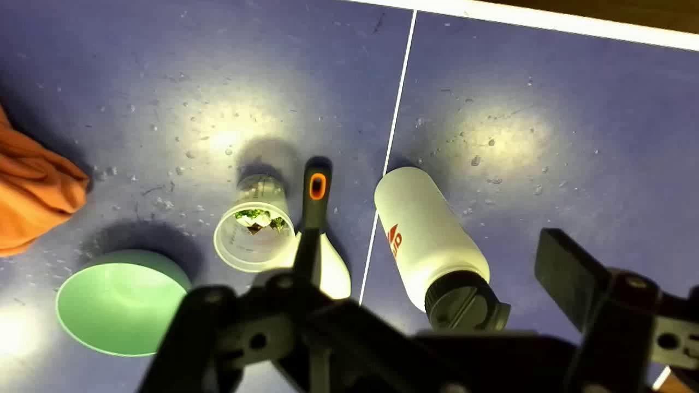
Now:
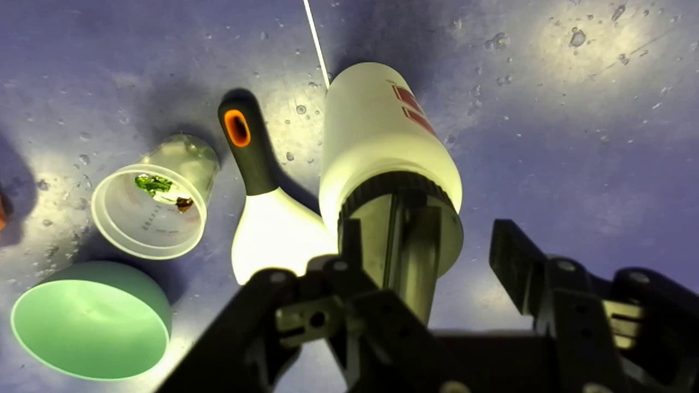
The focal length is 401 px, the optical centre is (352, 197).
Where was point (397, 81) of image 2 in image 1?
[440, 192]
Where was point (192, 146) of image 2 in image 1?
[278, 188]
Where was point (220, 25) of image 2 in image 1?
[332, 115]
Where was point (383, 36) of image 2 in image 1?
[431, 154]
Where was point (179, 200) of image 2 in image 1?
[254, 224]
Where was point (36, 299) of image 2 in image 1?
[88, 272]
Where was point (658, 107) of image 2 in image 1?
hidden
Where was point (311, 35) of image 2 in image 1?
[388, 139]
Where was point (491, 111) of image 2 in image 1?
[476, 217]
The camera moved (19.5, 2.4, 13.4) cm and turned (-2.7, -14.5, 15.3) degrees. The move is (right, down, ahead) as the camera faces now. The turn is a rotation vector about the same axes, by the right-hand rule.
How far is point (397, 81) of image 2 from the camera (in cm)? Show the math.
Same point in image 1: (440, 192)
Lens distortion: small
With the camera's turn undone = (440, 192) rotated by (2.7, 14.5, -15.3) degrees = (547, 132)
Shift in x = 547 - 397 = 150 px
Pixels from centre = 547 - 352 = 195 px
Depth = (focal length * move right - pixels from centre * move ahead) / shift = (401 * 19.5 - 195 * 13.4) / 150 = (7819.5 - 2613) / 150 = 5206.5 / 150 = 34.7 cm
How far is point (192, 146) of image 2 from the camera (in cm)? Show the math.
Same point in image 1: (278, 188)
Lens distortion: small
With the camera's turn undone = (278, 188) rotated by (2.7, 14.5, -15.3) degrees = (377, 176)
Shift in x = 377 - 192 = 185 px
Pixels from centre = 377 - 352 = 25 px
Depth = (focal length * move right - pixels from centre * move ahead) / shift = (401 * 19.5 - 25 * 13.4) / 185 = (7819.5 - 335) / 185 = 7484.5 / 185 = 40.5 cm
